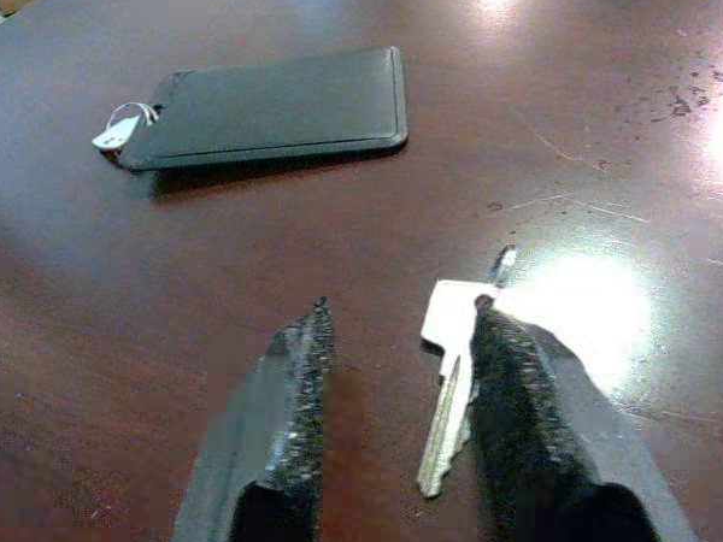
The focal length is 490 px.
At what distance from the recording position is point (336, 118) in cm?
18.0

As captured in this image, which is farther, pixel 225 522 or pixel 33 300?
pixel 33 300

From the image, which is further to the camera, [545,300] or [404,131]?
[404,131]

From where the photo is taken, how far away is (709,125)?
157 millimetres

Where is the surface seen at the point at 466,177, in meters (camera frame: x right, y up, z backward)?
(0.034, 0.031, -0.159)

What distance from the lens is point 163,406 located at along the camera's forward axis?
0.122m

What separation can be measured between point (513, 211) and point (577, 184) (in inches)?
0.89

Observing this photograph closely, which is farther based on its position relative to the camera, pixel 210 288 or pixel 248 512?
pixel 210 288

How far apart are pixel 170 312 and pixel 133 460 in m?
0.043

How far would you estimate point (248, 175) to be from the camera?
178 millimetres

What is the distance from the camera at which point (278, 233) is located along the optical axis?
6.14 inches

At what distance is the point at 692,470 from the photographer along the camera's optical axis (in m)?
0.095

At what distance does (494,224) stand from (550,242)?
0.054 ft

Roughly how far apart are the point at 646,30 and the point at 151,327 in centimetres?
21.8

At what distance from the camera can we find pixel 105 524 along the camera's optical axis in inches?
4.16

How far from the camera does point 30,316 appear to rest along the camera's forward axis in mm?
150

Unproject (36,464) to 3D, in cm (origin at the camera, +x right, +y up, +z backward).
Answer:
(-7.9, -4.7, -11.8)

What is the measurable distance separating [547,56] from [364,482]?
0.180m

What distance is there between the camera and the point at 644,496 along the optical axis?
62 millimetres

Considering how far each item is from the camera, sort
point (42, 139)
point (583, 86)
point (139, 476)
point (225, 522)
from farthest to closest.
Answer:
point (42, 139) → point (583, 86) → point (139, 476) → point (225, 522)

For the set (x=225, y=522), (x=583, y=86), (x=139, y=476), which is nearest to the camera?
(x=225, y=522)

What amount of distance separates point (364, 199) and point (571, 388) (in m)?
0.099

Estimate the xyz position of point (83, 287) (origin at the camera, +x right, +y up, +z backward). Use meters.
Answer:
(-0.089, -0.005, -0.155)
